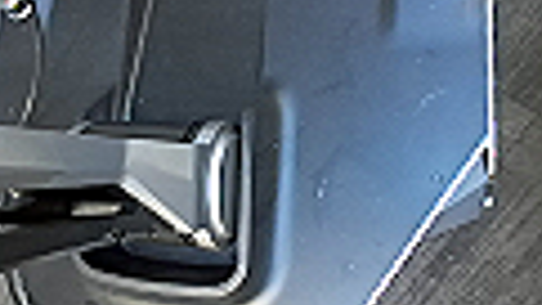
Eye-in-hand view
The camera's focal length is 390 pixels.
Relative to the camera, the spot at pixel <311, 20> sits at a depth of 42.0 cm.
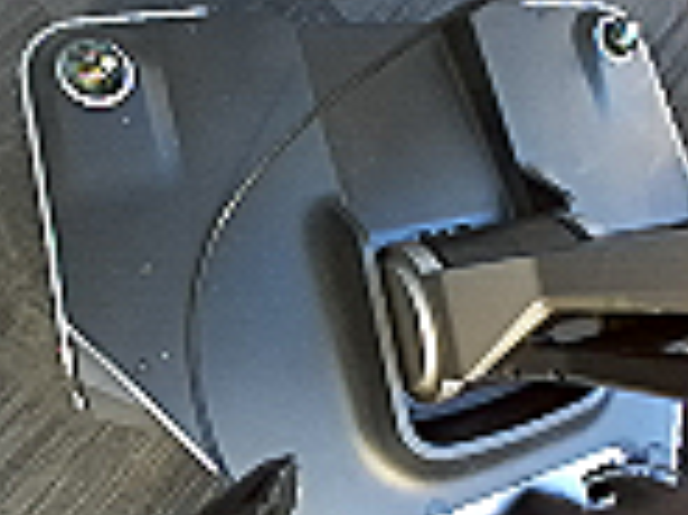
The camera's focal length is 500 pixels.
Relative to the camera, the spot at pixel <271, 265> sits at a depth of 41.0 cm.
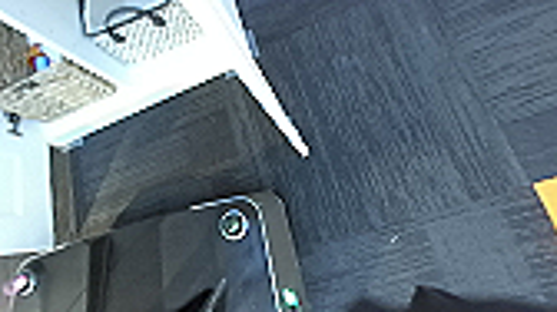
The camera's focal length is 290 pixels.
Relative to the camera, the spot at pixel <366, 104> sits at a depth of 81.9 cm.
